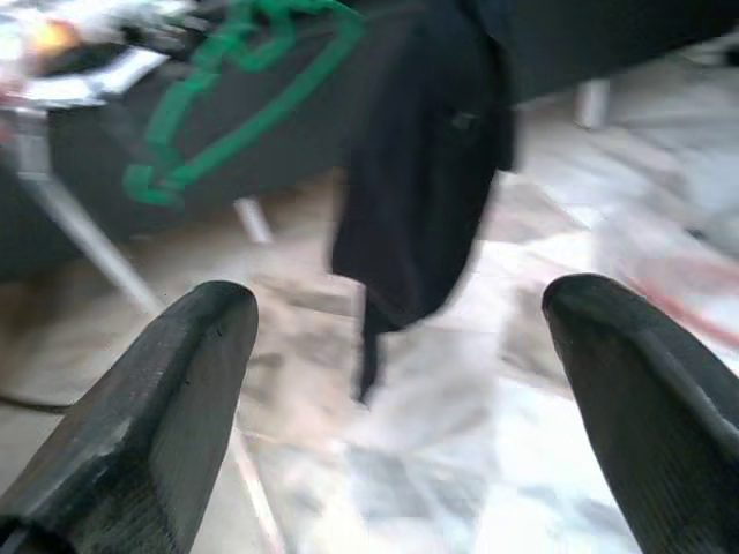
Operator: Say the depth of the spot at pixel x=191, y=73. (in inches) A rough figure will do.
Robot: 38 inches.
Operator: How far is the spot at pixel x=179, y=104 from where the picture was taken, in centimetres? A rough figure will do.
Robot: 100 centimetres.
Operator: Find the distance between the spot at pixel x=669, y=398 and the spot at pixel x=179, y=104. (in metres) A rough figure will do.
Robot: 1.12 metres.
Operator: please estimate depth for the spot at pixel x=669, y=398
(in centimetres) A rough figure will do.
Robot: 6 centimetres.
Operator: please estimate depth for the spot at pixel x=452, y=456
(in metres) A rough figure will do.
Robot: 0.87 metres.
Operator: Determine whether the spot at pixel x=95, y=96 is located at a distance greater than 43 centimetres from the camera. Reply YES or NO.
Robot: YES.
